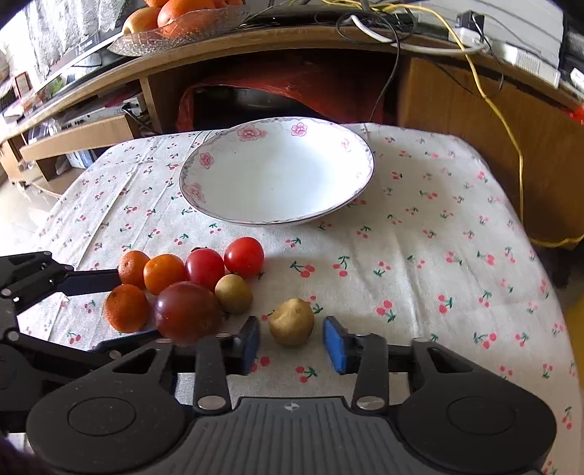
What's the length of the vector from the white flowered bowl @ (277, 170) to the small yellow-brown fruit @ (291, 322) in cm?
17.4 cm
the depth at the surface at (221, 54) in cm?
28.1 cm
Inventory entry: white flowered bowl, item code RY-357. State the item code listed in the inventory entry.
RY-357
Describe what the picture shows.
A black robotic gripper reaches over a table with a cherry-patterned covering, where a white flowered bowl sits near several small round red, orange and yellow-brown fruits or vegetables.
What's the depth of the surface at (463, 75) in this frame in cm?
22.8 cm
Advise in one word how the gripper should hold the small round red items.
Gently
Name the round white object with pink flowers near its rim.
A bowl
